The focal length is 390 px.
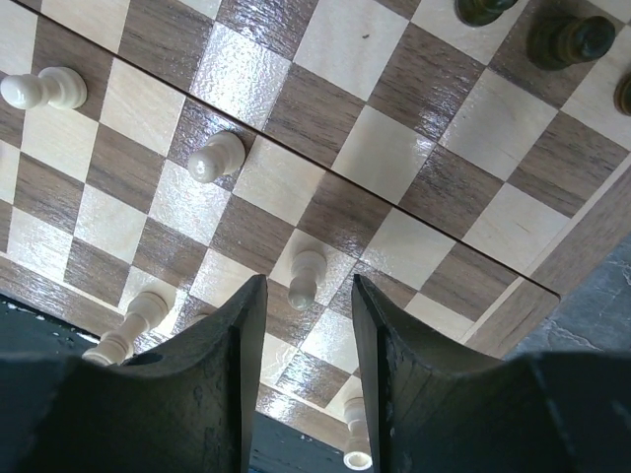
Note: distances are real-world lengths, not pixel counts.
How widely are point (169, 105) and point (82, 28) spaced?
41 millimetres

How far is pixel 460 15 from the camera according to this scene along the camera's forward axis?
125mm

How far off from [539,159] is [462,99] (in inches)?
1.46

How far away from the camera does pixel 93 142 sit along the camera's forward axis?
0.161m

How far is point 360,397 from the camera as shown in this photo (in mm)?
202

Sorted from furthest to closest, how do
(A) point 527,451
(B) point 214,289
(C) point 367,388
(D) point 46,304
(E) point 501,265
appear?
1. (D) point 46,304
2. (B) point 214,289
3. (E) point 501,265
4. (C) point 367,388
5. (A) point 527,451

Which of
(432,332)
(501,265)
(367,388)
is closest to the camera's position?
(432,332)

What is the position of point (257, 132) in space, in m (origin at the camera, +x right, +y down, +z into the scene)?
(-0.022, -0.041, 0.151)

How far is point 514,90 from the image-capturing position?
13.3 cm

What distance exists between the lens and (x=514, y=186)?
0.481 ft

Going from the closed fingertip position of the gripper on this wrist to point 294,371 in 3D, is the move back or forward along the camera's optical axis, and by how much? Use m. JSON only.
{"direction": "forward", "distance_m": 0.052}

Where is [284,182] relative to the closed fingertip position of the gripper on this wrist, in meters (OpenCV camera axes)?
(-0.010, -0.040, 0.008)

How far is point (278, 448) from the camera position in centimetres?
26.5

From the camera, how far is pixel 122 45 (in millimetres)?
143

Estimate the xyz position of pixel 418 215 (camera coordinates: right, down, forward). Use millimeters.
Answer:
(42, -9, 156)

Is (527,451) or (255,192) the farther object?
(255,192)

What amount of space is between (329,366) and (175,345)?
0.414 ft

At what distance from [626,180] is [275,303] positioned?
0.150 meters

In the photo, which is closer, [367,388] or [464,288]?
[367,388]

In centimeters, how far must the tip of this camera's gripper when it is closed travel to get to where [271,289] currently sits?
3.7

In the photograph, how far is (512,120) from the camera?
13.7 centimetres

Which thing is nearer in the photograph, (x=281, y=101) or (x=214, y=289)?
(x=281, y=101)

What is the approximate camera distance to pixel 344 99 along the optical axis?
142 mm

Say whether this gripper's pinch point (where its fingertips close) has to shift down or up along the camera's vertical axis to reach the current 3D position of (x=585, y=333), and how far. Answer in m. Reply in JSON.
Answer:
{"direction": "down", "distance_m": 0.032}

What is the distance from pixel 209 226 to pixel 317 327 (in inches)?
2.77

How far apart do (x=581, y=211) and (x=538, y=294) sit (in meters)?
0.039

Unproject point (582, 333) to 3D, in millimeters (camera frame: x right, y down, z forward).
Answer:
(140, 50, 198)
